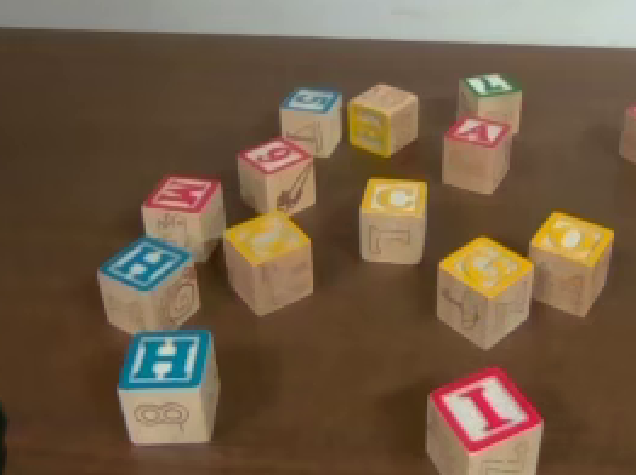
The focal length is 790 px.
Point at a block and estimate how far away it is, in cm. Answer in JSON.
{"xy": [484, 420], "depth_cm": 27.2}
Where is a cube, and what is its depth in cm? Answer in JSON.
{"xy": [166, 386], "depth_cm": 28.3}
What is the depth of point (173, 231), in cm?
38.7
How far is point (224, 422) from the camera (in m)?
0.30
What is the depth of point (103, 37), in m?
0.65
